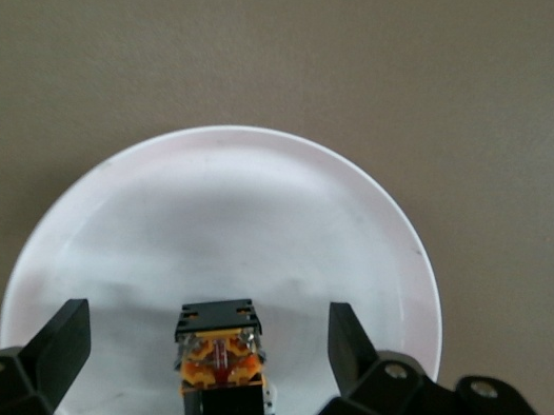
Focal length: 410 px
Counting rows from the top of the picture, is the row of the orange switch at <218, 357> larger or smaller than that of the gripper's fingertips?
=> larger
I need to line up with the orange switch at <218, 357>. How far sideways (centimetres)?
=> right: 0.3
